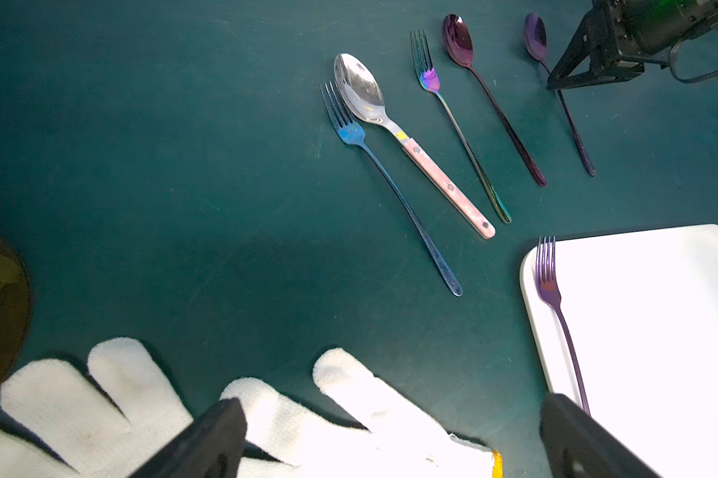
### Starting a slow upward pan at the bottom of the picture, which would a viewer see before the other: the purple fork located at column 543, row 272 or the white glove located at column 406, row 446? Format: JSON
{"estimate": "the white glove"}

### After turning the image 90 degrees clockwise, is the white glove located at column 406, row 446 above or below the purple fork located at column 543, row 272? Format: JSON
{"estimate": "above"}

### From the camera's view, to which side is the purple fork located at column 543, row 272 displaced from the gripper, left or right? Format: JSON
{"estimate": "right"}

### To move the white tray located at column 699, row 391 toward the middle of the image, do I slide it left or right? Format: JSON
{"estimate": "left"}

